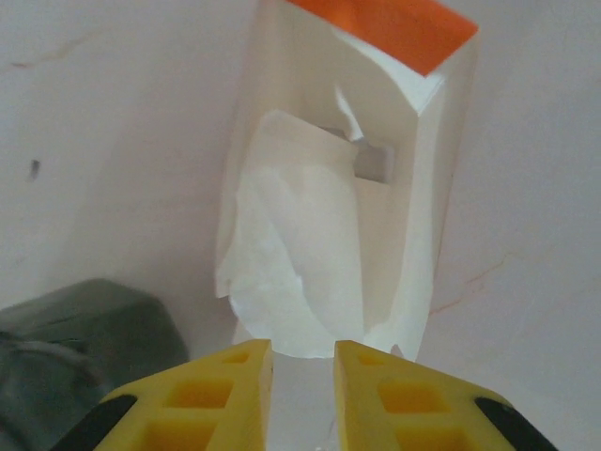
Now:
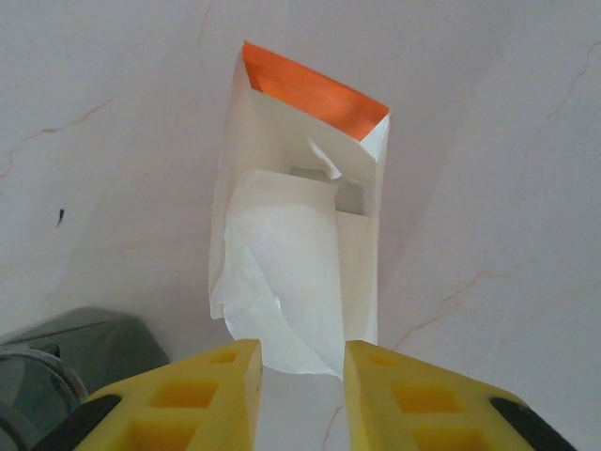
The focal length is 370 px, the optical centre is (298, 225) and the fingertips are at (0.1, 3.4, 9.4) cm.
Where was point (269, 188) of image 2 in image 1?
[291, 139]
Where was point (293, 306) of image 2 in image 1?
[314, 283]
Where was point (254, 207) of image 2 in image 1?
[274, 160]
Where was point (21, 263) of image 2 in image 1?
out of view
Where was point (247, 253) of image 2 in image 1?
[264, 218]
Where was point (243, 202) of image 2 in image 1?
[263, 153]
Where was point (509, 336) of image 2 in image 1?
[534, 324]
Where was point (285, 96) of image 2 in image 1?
[328, 10]
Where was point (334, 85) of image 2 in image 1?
out of view
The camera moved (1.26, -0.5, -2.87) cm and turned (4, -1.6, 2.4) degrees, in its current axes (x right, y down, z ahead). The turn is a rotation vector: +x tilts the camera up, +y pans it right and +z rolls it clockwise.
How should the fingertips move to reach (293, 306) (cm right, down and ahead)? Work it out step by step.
In image 1: (314, 283)
Lens distortion: small
Without the rotation = (314, 283) rotated by (-4, 1.6, -2.4) degrees = (328, 309)
Shift in x = 328 − 293 = 35 px
Pixels from centre = 328 − 298 = 30 px
Depth = (focal length × move right − pixels from centre × move ahead) / shift = (370 × 1.26 − 30 × (-2.87)) / 35 = (466.2 − (-86.1)) / 35 = 552.3 / 35 = 15.8 cm
Right of the camera = (x − centre x) × depth / focal length = (293 − 298) × 15.8 / 370 = -0.2 cm
Down from the camera = (y − centre y) × depth / focal length = (306 − 225) × 15.8 / 370 = 3.5 cm
Offset = (right, down, depth) − fingertips = (-0.2, 3.5, 15.8) − (0.1, 3.4, 9.4) = (-0.3, 0.1, 6.4) cm
Between the fingers? no
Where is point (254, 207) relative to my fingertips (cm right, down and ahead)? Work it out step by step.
In image 1: (274, 160)
Lens distortion: small
Without the rotation = (274, 160) rotated by (-4, 1.6, -2.4) degrees = (282, 187)
Shift in x = 282 − 254 = 28 px
Pixels from centre = 282 − 298 = -16 px
Depth = (focal length × move right − pixels from centre × move ahead) / shift = (370 × 1.26 − (-16) × (-2.87)) / 28 = (466.2 − 45.92) / 28 = 420.28 / 28 = 15.0 cm
Right of the camera = (x − centre x) × depth / focal length = (254 − 298) × 15.0 / 370 = -1.8 cm
Down from the camera = (y − centre y) × depth / focal length = (207 − 225) × 15.0 / 370 = -0.7 cm
Offset = (right, down, depth) − fingertips = (-1.8, -0.7, 15.0) − (0.1, 3.4, 9.4) = (-1.9, -4.1, 5.6) cm
Between the fingers? no
